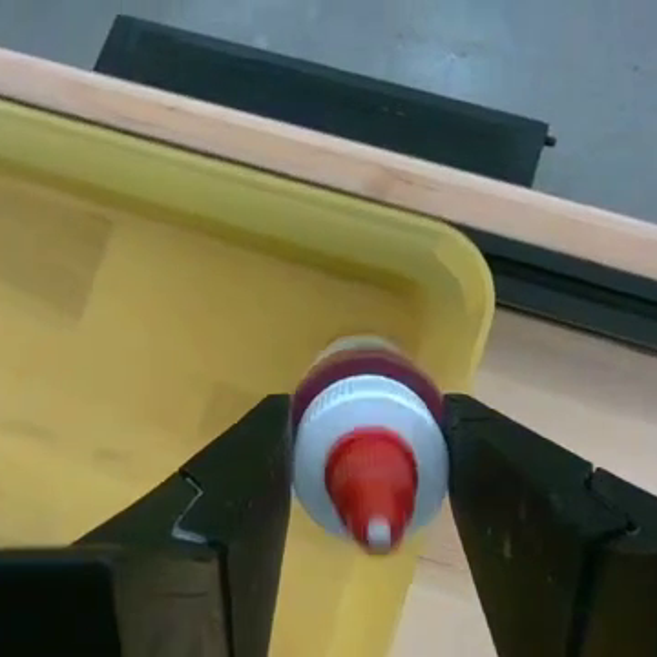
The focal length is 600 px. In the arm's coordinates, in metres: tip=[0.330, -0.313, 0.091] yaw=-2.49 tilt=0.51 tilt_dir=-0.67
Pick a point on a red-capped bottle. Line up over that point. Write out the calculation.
Red-capped bottle: at (365, 444)
Where the gripper would land: (377, 425)
Offset right in the image ~ -0.001 m
Offset up in the image ~ -0.003 m
Image right, in the arm's axes = (cos(yaw), sin(yaw)) = (cos(-2.49), sin(-2.49)) = (-0.795, -0.606)
Image up, in the arm's axes = (-sin(yaw), cos(yaw)) = (0.606, -0.795)
Move = offset right * image right + offset up * image up = -0.001 * (-0.795, -0.606) + (-0.003) * (0.606, -0.795) = (-0.001, 0.003) m
New position = tip + move = (0.330, -0.313) + (-0.001, 0.003) = (0.329, -0.310) m
Distance to move = sqrt((-0.001)**2 + 0.003**2) = 0.003 m
Already lined up (within 0.02 m)? 0.003 < 0.02, so yes
